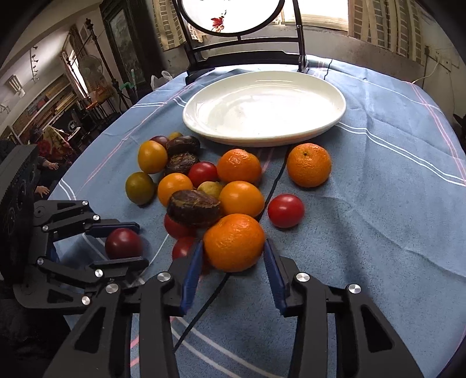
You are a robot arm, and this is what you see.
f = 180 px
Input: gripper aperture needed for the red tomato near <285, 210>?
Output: 1.2 inches
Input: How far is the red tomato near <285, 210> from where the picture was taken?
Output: 5.3 inches
